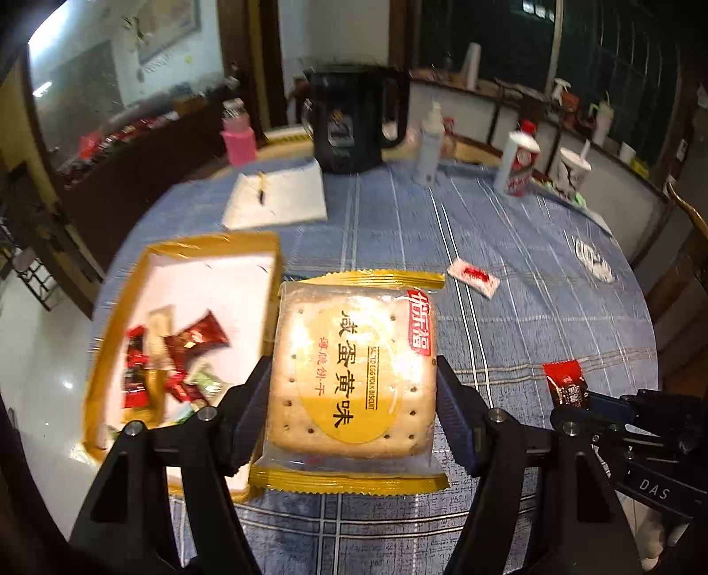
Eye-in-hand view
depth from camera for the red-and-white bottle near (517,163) about 439 millimetres
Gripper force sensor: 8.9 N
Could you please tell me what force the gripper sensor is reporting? The gripper force sensor is reporting 8.9 N.
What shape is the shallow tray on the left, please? The tray is rectangular.
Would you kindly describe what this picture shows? Black gripper jaws hold a wrapped biscuit above a cloth-covered table, with a tray of small wrapped snacks on the left and various containers at the back.
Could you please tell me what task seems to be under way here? Sorting packaged snacks
